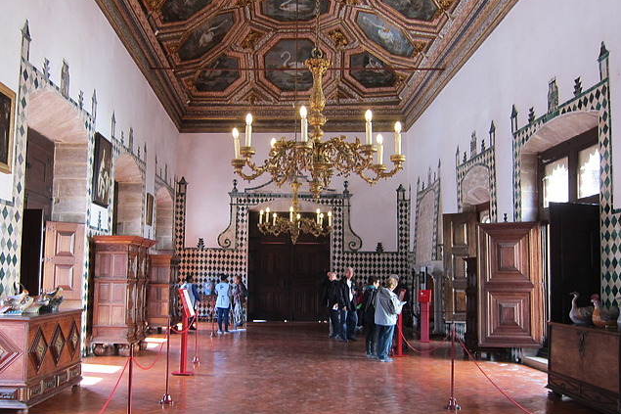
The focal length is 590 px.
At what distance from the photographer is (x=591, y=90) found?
24.5 ft

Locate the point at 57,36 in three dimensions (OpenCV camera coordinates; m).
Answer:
(-3.47, -2.33, 7.94)

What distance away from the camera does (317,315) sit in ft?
57.6

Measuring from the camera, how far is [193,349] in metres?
10.3

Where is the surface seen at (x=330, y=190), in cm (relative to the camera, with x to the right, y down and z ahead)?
(57, -48, 1735)

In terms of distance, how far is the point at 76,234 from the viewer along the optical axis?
8905mm

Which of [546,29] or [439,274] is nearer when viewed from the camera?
[546,29]

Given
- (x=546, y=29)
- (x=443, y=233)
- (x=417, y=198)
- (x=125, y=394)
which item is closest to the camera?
(x=125, y=394)

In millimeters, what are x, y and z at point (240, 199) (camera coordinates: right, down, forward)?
(-2113, -232, 17522)

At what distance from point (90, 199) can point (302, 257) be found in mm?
9097

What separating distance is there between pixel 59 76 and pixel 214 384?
4673 mm

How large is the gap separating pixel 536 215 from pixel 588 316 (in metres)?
3.21

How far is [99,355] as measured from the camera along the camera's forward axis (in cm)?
938

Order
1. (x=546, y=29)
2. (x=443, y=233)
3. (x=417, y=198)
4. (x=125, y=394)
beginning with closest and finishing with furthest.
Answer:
1. (x=125, y=394)
2. (x=546, y=29)
3. (x=443, y=233)
4. (x=417, y=198)

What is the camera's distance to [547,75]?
8623 millimetres

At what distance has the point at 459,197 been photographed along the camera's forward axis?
41.3 ft

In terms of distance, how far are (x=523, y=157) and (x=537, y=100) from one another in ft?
3.25

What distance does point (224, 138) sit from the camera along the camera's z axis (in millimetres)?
17737

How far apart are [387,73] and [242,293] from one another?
7.13 m

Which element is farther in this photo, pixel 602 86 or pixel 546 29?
pixel 546 29

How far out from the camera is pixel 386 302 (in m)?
9.36

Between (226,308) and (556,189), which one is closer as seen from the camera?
(556,189)

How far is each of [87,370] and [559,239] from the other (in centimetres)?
639
